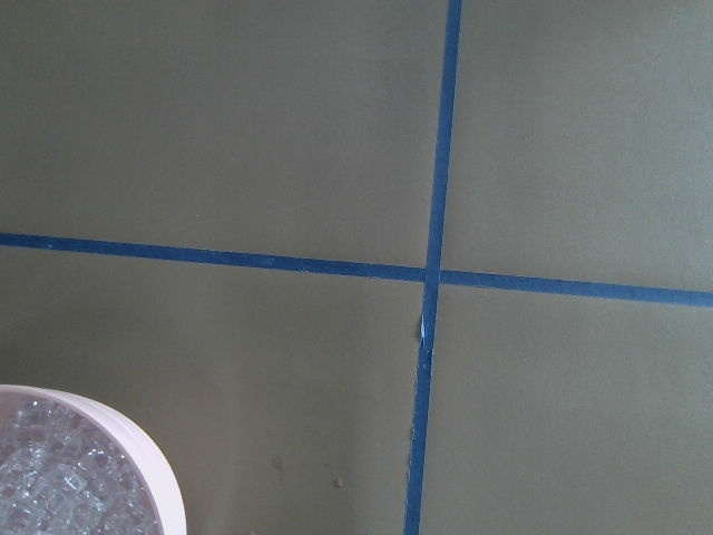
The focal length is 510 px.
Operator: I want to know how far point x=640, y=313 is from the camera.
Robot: Approximately 358 millimeters.
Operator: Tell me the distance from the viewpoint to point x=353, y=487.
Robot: Approximately 359 millimeters.
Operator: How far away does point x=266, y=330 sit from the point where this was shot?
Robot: Approximately 375 millimeters.
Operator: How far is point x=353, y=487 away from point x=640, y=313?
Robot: Approximately 233 millimeters.
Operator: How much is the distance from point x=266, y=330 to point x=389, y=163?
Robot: Approximately 152 millimeters.
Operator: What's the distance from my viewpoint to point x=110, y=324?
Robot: Approximately 383 millimeters.
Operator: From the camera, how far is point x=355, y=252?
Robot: Approximately 376 millimeters.
